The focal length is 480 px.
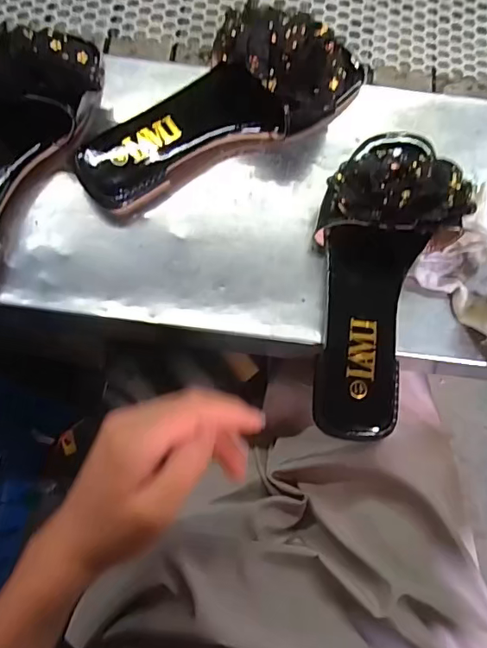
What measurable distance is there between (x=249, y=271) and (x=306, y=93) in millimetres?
144

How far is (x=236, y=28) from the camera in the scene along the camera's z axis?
1.238 feet

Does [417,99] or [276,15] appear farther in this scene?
[417,99]

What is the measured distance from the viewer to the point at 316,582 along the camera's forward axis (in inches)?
14.75

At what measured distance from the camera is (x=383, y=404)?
0.361 m

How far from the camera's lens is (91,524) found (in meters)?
0.274

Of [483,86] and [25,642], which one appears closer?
[25,642]

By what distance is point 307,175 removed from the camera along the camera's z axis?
0.421m

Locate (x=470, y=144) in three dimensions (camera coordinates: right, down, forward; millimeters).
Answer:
(201, -159, 433)

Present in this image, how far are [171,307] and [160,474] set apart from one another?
0.497 ft

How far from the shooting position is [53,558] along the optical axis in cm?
28.8

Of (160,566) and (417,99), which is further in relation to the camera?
(417,99)

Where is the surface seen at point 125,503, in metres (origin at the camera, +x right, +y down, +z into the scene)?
(-0.065, 0.099, 0.263)

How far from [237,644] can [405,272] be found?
30.2 centimetres

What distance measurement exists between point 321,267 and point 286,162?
0.333 ft

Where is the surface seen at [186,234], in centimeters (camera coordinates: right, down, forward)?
(-4.8, -7.5, 40.4)

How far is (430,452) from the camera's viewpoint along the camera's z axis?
1.322 ft

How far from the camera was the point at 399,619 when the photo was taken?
1.144 feet

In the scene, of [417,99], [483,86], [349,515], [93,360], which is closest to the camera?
[349,515]

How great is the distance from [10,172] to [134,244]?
112mm

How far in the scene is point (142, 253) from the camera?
39.6 cm

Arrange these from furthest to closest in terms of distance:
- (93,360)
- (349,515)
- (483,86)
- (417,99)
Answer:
(93,360) > (483,86) > (417,99) > (349,515)

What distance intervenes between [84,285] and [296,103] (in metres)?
0.222
